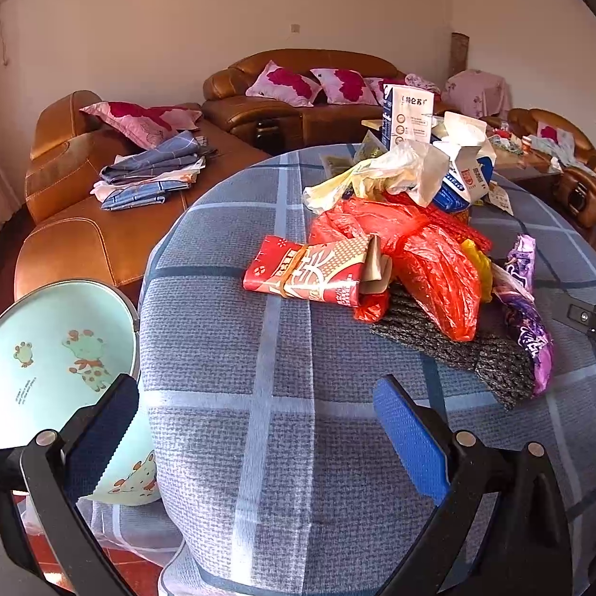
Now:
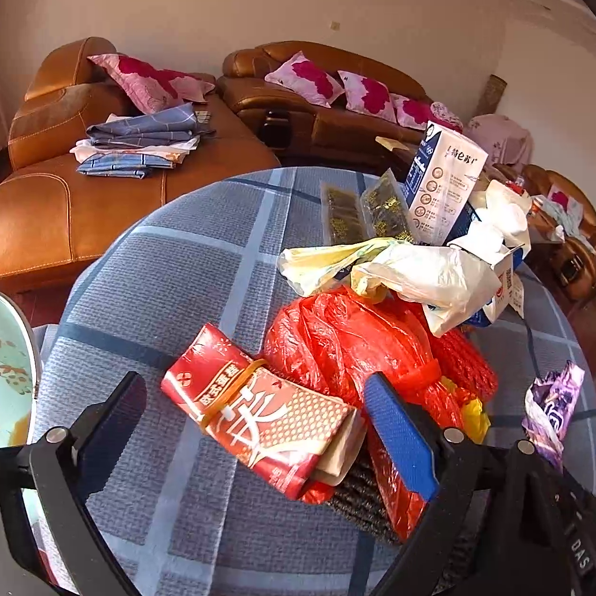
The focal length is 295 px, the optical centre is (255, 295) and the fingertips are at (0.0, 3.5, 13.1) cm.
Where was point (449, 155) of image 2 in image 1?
[404, 103]
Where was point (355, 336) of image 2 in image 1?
[366, 216]
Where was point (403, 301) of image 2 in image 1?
[393, 195]
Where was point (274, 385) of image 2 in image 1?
[322, 247]
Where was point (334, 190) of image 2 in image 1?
[332, 157]
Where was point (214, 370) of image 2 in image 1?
[280, 257]
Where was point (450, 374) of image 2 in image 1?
[443, 227]
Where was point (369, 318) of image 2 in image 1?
[372, 205]
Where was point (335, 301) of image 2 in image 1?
[347, 204]
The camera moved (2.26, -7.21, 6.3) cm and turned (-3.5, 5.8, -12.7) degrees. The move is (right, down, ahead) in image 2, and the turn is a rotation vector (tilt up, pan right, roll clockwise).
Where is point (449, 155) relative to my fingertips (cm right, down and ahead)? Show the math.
In image 1: (404, 103)
Lens distortion: too large to triangulate
Depth ≈ 18.7 cm
Right of the camera ≈ 16.4 cm
Down from the camera ≈ -11.8 cm
From the fingertips = (right, down, depth) − fingertips = (16.4, -11.8, 18.7) − (0.0, 3.5, 13.1) = (16.4, -15.3, 5.6) cm
Between the fingers? no
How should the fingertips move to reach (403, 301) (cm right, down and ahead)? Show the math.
In image 1: (393, 195)
Lens distortion: too large to triangulate
Depth ≈ 15.2 cm
Right of the camera ≈ 8.4 cm
Down from the camera ≈ 0.3 cm
From the fingertips = (right, down, depth) − fingertips = (8.4, 0.3, 15.2) − (0.0, 3.5, 13.1) = (8.4, -3.2, 2.1) cm
Between the fingers? no
